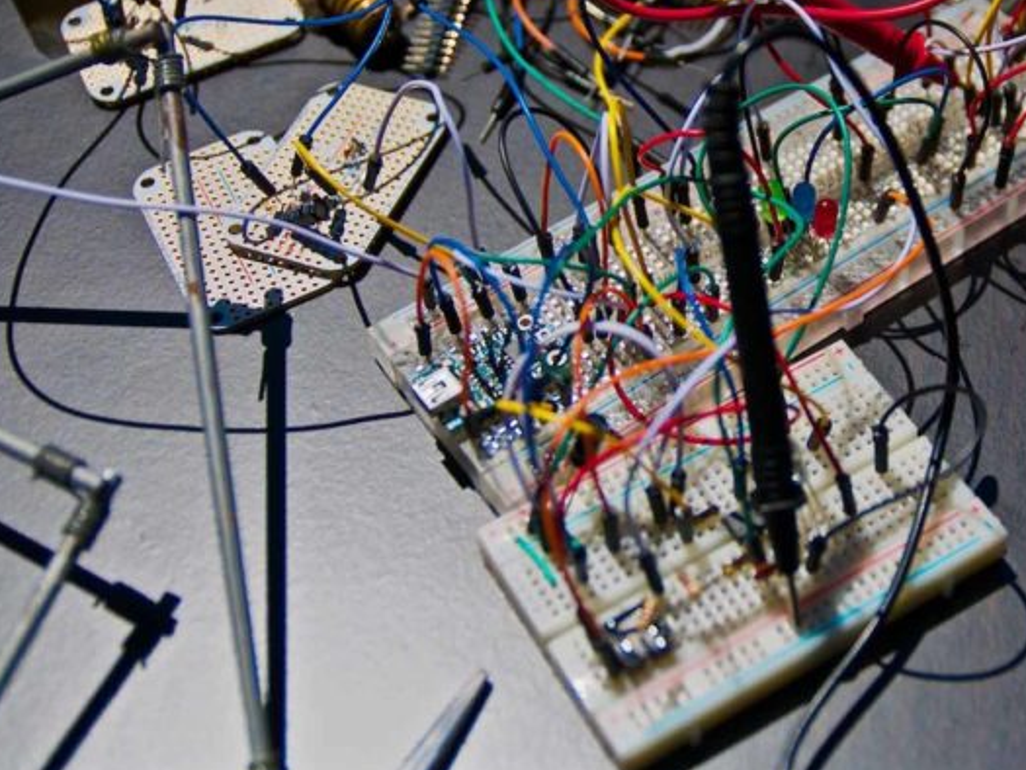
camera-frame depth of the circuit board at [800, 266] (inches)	20.9
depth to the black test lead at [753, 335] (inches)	16.8
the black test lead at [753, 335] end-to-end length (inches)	3.8
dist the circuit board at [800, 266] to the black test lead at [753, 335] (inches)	4.1
